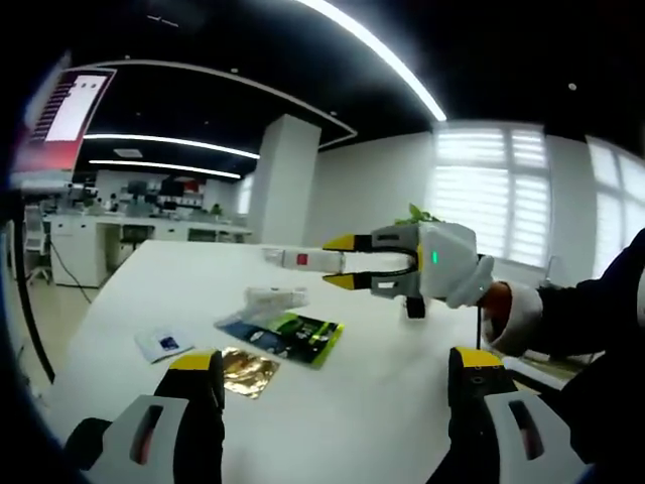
Please report the distance between the lens and the point at (252, 362). I need it in cm. Number only. 19.6
distance camera the red label at (299, 259)
I need it in cm. Number only. 27.9
How far back from the lens is the point at (387, 172)? I need it in cm. Number only. 294.0
what is distance of the white table at (373, 402) to the camera
I need it in cm. Number only. 16.3
What distance is the point at (217, 194) from the camera at? I need it in cm. Number only. 502.2
As seen in the photo, which lies farther from the camera: the point at (325, 416) or the point at (177, 264)? point at (177, 264)
Give me the range from the camera to the point at (474, 308). I need it in cm. Number only. 50.4
